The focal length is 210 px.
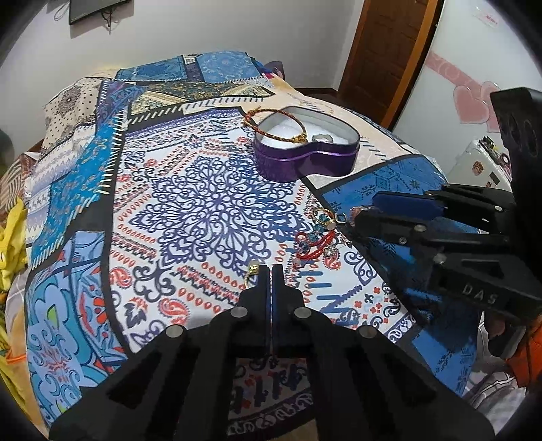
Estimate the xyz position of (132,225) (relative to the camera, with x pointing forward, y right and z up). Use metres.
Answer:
(0.131, -0.104, -0.005)

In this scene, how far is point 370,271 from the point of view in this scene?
0.130 meters

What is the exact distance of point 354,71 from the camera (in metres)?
1.538

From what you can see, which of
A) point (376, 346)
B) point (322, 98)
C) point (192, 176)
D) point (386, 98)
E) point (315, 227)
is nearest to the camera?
point (376, 346)

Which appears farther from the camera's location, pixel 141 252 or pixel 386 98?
pixel 386 98

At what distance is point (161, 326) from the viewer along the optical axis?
0.085m

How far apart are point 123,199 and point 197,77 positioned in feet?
1.974

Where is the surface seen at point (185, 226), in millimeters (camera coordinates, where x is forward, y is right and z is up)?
(145, -63, -6)

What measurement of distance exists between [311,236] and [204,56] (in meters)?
0.780

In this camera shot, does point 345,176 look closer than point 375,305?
No

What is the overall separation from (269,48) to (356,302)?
1766 mm

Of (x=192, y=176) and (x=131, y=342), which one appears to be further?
(x=192, y=176)

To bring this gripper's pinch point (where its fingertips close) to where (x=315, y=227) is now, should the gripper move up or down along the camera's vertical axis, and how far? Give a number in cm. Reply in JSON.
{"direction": "up", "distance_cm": 2.8}

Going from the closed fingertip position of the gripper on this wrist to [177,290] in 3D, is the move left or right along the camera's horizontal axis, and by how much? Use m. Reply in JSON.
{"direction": "left", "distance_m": 0.050}

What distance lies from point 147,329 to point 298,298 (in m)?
0.079

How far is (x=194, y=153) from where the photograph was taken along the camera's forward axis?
20.8 centimetres

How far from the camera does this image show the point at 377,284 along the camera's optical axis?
12.2cm

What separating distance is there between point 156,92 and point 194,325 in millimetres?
343

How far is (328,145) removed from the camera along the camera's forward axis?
0.540 ft

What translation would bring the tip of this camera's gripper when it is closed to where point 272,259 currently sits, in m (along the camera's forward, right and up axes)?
(0.007, 0.001, 0.008)

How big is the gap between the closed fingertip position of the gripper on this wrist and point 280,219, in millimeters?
44

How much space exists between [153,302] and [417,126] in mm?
1305

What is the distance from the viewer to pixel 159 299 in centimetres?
9.3

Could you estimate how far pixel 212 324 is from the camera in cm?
7.0

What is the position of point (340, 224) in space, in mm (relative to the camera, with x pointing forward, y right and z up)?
(157, 54, -4)

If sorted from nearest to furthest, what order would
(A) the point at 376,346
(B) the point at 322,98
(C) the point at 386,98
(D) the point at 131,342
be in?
(A) the point at 376,346, (D) the point at 131,342, (C) the point at 386,98, (B) the point at 322,98

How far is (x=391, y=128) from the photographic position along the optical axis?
102.4cm
